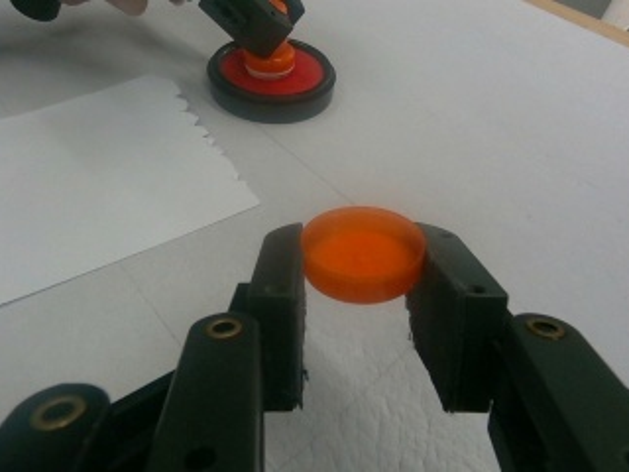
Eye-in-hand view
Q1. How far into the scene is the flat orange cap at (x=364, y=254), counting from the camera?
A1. 0.082 meters

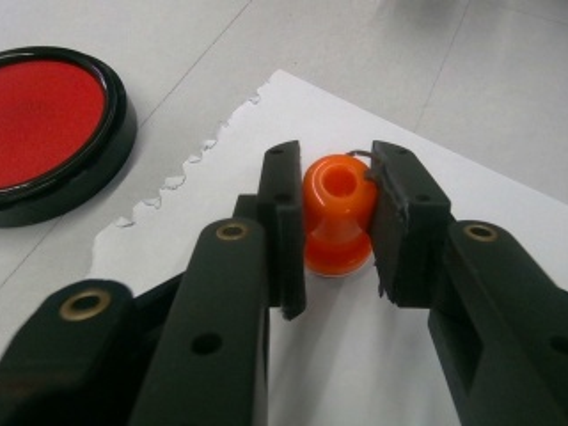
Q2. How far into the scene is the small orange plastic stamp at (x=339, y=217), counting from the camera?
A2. 0.094 meters

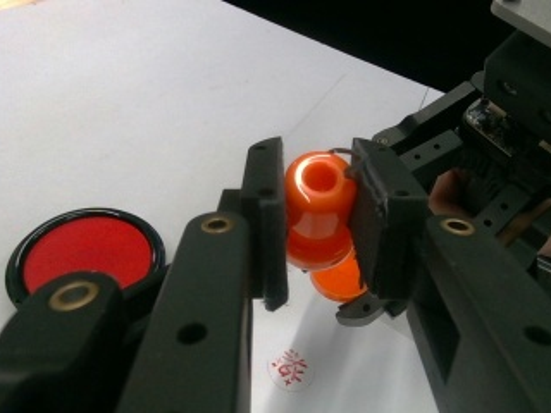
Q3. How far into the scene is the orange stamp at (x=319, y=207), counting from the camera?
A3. 0.097 meters

